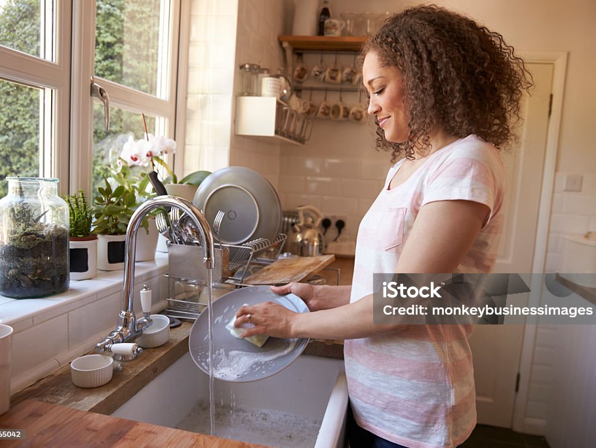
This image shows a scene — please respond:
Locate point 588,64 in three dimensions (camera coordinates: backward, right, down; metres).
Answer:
(-2.49, 1.49, -0.82)

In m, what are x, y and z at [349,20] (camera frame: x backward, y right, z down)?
(-2.53, 0.27, -1.05)

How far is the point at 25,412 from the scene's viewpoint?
2.73 feet

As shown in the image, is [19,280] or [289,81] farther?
[289,81]

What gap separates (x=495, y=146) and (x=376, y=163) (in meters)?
1.83

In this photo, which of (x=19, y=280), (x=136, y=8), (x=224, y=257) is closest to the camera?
(x=19, y=280)

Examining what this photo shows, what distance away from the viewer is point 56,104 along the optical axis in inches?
52.0

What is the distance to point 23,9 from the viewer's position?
1.20m

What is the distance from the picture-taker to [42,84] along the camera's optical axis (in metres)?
1.26

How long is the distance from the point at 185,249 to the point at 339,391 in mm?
586

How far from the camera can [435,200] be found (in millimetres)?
751

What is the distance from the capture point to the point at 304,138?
263 centimetres

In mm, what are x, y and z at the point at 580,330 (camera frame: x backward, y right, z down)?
(-2370, 1376, 519)

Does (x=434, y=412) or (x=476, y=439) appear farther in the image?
(x=476, y=439)

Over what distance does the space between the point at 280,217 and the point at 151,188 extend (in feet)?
1.81

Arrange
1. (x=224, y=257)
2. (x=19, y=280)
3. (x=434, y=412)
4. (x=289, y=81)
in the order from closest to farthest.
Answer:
(x=434, y=412) → (x=19, y=280) → (x=224, y=257) → (x=289, y=81)

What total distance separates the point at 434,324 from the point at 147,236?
0.96m

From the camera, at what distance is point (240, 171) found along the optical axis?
157cm

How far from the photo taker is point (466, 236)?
2.43 ft

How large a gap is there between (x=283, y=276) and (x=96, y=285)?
481 mm

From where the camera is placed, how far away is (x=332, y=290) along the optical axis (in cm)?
116

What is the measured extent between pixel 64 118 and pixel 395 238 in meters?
1.01

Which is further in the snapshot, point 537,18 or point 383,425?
point 537,18
